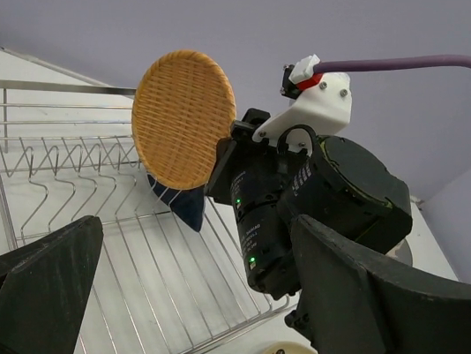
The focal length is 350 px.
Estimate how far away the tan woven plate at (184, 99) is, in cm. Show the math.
Real span ~ 16.8 cm
Opposite edges: (153, 174), (208, 57)
Span in the image = sqrt((208 - 153)**2 + (174 - 57)**2) = 129 px
Distance = focal length * real span / span in the image = 350 * 16.8 / 129 = 45.6 cm
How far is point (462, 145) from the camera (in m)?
0.873
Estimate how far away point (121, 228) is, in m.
0.500
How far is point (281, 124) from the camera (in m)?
0.274
